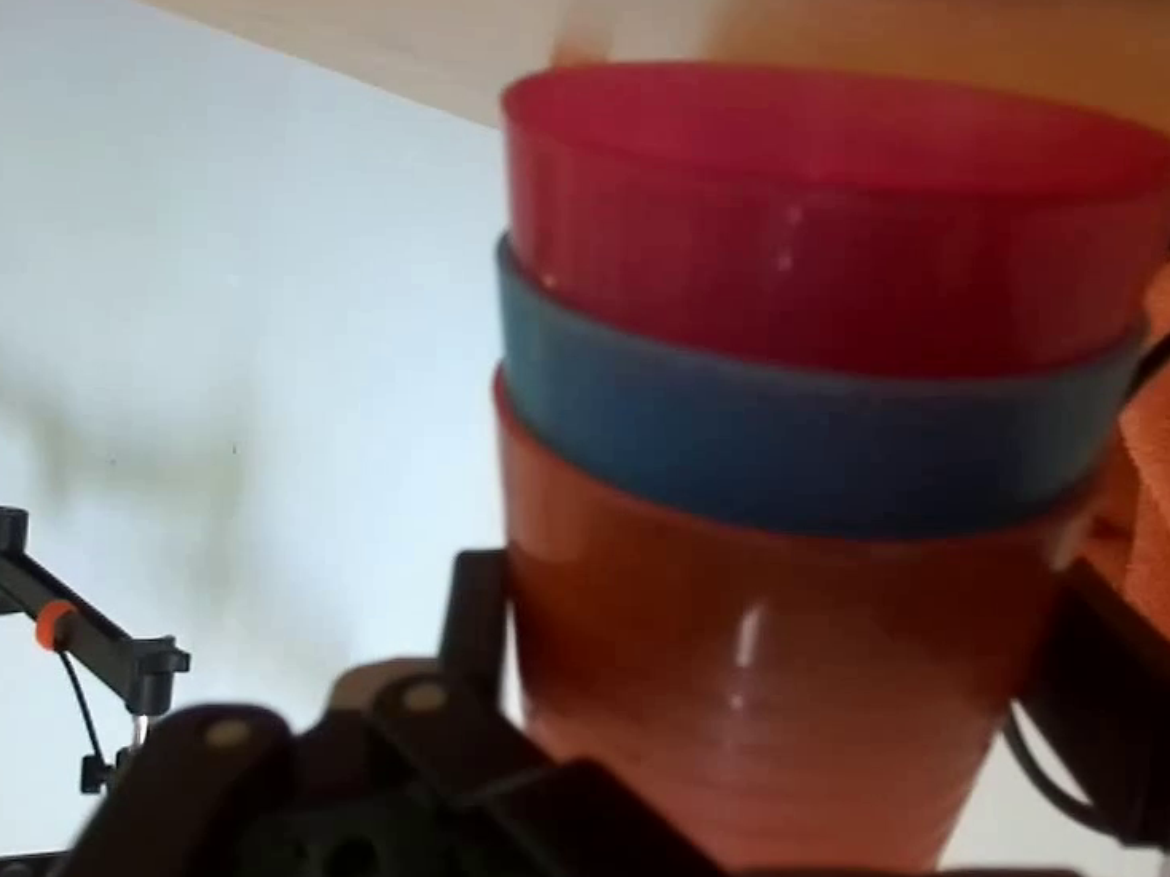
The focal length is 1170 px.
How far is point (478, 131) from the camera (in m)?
0.704
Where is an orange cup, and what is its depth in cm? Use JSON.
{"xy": [783, 672], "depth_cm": 12.3}
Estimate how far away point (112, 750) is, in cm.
79.6
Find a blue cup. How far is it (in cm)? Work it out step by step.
Pixel: (762, 445)
Endpoints: (504, 367), (1103, 450)
Size in the image = √((1103 − 504)² + (450 − 367)²) = 605 px
Real size ≈ 6.3 cm
Depth = focal length × real size ÷ size in the image = 1170 × 6.3 ÷ 605 = 12.2 cm
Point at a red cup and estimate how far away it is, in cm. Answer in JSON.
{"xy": [875, 225], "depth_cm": 9.9}
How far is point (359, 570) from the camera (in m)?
0.795
